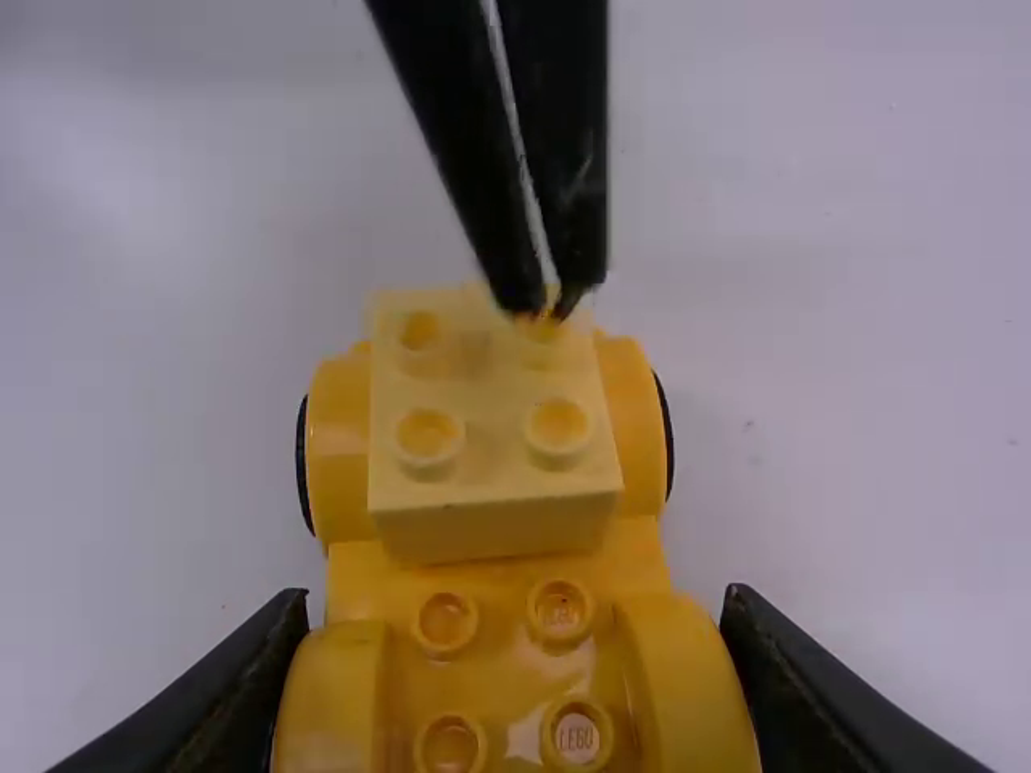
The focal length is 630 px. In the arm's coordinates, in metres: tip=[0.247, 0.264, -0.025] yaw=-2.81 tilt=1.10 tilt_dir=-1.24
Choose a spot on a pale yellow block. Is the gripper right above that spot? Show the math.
Pale yellow block: at (492, 472)
Spot straight below the gripper: (522, 625)
Gap right in the image ≈ -0.003 m
Gap up in the image ≈ 0.012 m
Image right, in the arm's axes = (cos(yaw), sin(yaw)) = (cos(-2.81), sin(-2.81)) = (-0.946, -0.326)
Image up, in the arm's axes = (-sin(yaw), cos(yaw)) = (0.326, -0.946)
Move = gap right × image right + gap up × image up = -0.003 × (-0.946, -0.326) + 0.012 × (0.326, -0.946) = (0.007, -0.010) m
Goal = tip + move = (0.247, 0.264) + (0.007, -0.010) = (0.254, 0.254) m
Distance to move = √(0.007² + (-0.010)²) = 0.012 m
Lined up (within 0.02 m)? 0.012 < 0.02, so yes
